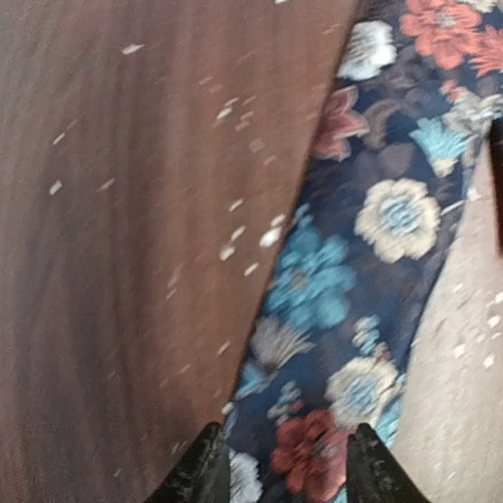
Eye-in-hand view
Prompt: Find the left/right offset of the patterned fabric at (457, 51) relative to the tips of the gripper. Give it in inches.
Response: right 2.4 inches

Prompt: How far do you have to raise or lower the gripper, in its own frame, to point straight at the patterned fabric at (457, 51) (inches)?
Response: up 4.1 inches

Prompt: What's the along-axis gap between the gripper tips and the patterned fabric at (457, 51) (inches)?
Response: roughly 2.8 inches

